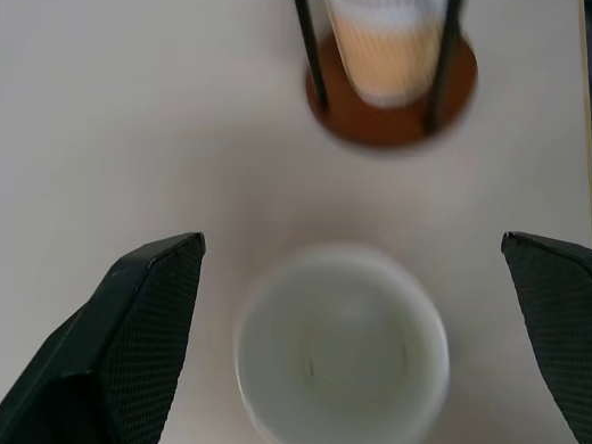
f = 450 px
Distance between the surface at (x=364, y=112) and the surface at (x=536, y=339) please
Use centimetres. 19.7 centimetres.
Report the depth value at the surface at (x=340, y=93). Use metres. 0.271 metres.
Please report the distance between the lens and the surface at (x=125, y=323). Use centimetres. 6.6 centimetres.
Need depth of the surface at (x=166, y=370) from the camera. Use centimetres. 8.1 centimetres.
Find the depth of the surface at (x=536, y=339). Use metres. 0.089 metres.
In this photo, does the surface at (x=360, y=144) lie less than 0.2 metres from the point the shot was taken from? Nope.
